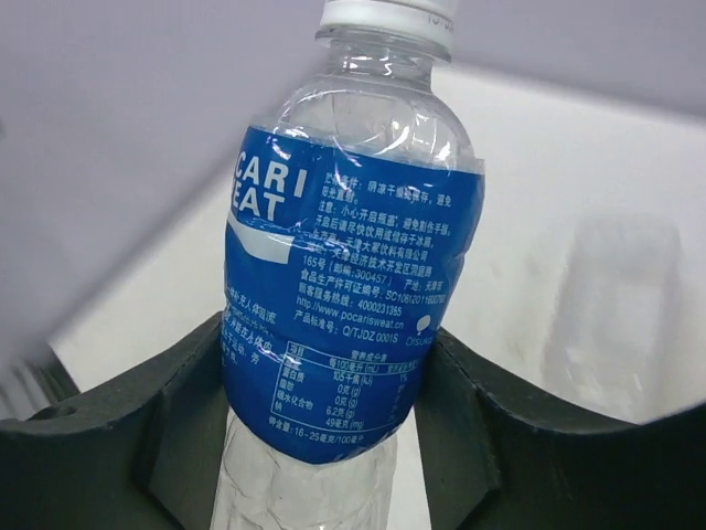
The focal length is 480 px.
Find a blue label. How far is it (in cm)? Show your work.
Location: (350, 232)
Opposite edges: (301, 460), (364, 156)
Apparent size = √((364 - 301)² + (460 - 156)²) = 310 px
True size ≈ 6.9 cm
Distance from the camera = focal length × true size / apparent size = 480 × 6.9 / 310 = 10.7 cm
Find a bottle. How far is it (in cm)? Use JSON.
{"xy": [360, 179], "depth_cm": 9.8}
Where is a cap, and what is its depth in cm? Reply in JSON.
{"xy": [427, 27], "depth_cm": 10.7}
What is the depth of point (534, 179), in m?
0.579
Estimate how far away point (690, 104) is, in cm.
53.4
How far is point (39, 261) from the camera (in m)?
0.633
